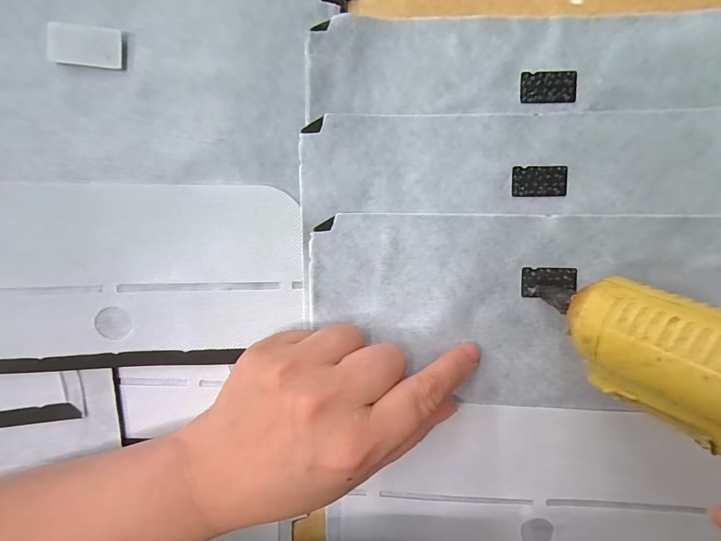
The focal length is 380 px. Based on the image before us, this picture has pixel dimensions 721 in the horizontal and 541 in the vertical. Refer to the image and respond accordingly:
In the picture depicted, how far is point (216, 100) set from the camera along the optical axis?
0.196m

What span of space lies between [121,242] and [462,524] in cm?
24.5

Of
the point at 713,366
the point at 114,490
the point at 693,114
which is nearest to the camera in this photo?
the point at 713,366

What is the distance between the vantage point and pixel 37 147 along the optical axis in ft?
0.613

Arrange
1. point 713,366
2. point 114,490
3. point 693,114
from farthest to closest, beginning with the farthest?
point 693,114 → point 114,490 → point 713,366

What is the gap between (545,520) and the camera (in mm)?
210

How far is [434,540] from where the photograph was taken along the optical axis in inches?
8.41

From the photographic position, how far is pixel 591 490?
0.207 meters

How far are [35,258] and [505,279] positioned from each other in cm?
25.2

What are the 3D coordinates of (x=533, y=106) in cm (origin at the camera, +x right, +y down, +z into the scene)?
(9.3, -8.8, 20.2)

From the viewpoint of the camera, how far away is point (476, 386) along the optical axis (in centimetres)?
20.7

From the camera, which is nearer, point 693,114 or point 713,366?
point 713,366

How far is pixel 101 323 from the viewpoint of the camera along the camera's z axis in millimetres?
205

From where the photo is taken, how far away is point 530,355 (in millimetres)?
205

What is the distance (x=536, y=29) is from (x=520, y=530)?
0.273 m

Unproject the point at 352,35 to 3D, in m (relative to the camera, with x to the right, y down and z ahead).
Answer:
(-0.004, -0.124, 0.199)

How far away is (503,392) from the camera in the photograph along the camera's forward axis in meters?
0.205

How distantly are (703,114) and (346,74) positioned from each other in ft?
0.621

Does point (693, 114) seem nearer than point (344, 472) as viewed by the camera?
No

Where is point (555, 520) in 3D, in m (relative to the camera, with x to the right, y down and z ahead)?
(0.108, 0.139, 0.210)

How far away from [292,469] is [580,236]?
0.183 metres

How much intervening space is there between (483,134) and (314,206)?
9.9cm
